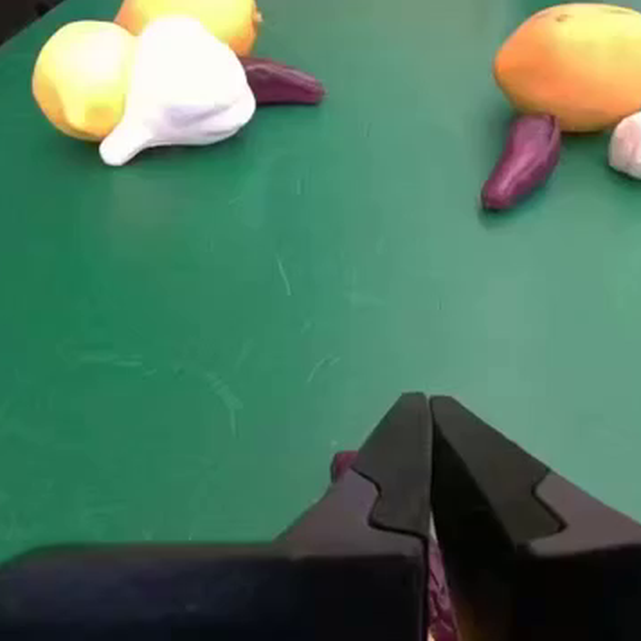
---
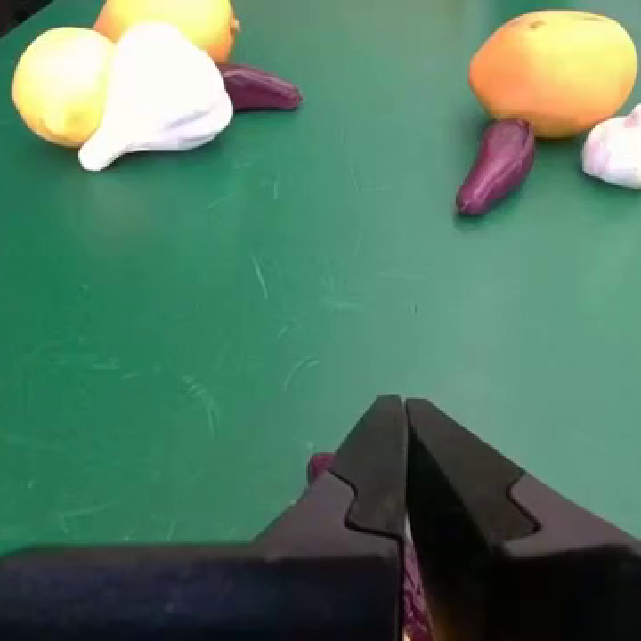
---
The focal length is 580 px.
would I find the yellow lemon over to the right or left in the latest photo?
Left.
